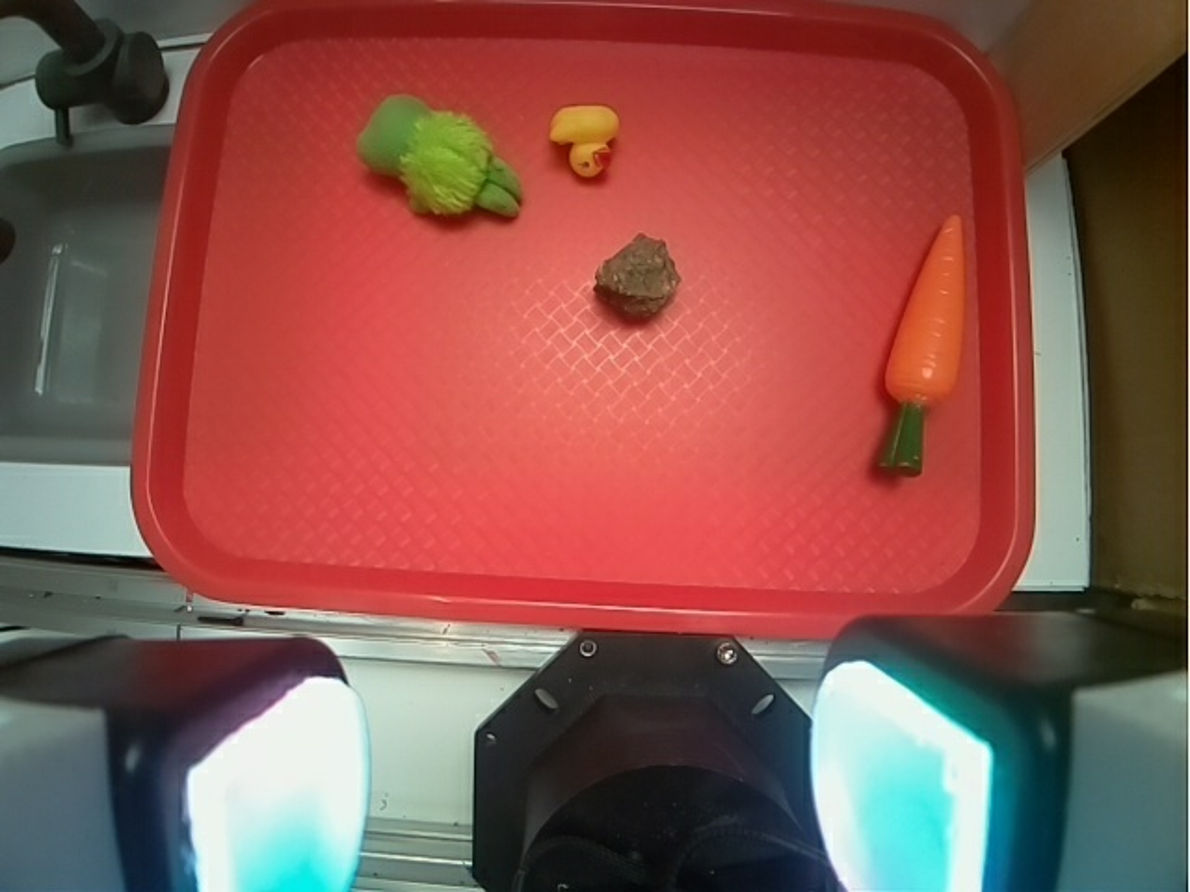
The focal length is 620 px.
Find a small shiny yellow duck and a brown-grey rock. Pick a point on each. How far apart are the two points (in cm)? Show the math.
Small shiny yellow duck: pixel (586, 140), depth ≈ 27.9 cm
Brown-grey rock: pixel (636, 277), depth ≈ 26.8 cm
Gap in the image plane ≈ 7.1 cm
Depth gap = 27.9 − 26.8 = 1.1 cm
Total distance = √(gap in the image plane² + depth gap²) = √(7.1² + 1.1²) = 7.2 cm
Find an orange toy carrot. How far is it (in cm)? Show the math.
Pixel: (925, 339)
Opposite edges: (895, 336), (962, 353)
Size in pixels = √((962 − 895)² + (353 − 336)²) = 69 px
Physical size ≈ 2.9 cm
Distance = focal length × physical size / size in pixels = 620 × 2.9 / 69 = 26.1 cm
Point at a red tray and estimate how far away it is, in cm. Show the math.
Pixel: (560, 484)
Opposite edges: (149, 318), (1029, 318)
Size in pixels = 1029 − 149 = 880 px
Physical size ≈ 40.9 cm
Distance = focal length × physical size / size in pixels = 620 × 40.9 / 880 = 28.8 cm
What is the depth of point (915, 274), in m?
0.284
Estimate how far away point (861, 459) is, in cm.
28.1
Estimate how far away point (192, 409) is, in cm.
29.0
